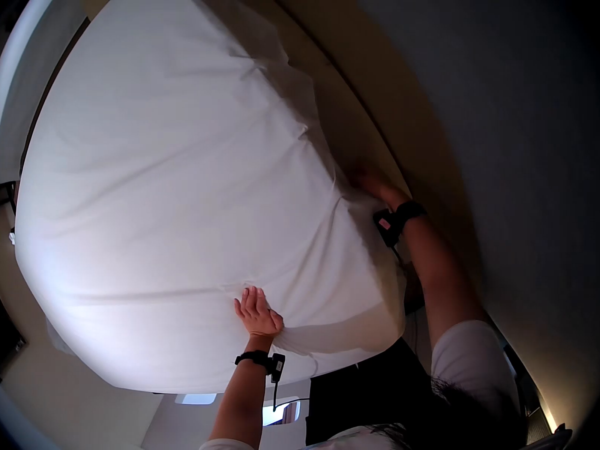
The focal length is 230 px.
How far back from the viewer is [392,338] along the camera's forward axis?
0.471 meters

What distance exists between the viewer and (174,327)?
1.727ft

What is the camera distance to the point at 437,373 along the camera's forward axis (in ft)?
0.583

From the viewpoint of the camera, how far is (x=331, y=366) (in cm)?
51.6

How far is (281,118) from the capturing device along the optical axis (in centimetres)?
31.8

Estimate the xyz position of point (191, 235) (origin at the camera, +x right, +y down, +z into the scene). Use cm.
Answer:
(-20.2, 2.0, 39.7)

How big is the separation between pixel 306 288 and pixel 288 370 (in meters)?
0.319

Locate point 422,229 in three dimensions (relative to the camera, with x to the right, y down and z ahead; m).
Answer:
(0.217, 0.009, 0.365)

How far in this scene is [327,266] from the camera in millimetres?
405

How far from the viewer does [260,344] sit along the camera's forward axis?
48.3 centimetres

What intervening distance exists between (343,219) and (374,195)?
149 mm

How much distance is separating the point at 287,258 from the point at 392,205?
0.233 m

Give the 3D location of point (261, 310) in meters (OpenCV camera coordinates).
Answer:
(-0.081, 0.181, 0.461)

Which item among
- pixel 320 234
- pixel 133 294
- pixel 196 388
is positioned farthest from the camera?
pixel 196 388

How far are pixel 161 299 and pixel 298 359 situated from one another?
393 millimetres

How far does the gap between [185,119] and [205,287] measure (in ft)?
1.104

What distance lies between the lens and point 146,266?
438 mm

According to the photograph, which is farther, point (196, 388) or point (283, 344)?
point (196, 388)

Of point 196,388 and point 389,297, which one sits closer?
point 389,297

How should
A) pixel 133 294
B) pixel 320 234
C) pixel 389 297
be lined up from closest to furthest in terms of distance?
pixel 320 234, pixel 389 297, pixel 133 294

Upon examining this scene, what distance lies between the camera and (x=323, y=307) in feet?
1.477

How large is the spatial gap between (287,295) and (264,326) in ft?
0.339
